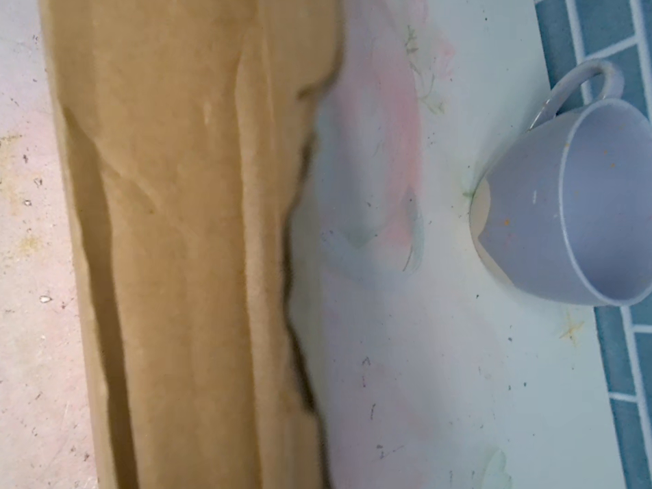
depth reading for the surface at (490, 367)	378 millimetres
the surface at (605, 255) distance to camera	377 millimetres
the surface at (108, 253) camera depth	77 millimetres
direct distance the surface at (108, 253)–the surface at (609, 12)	476 millimetres
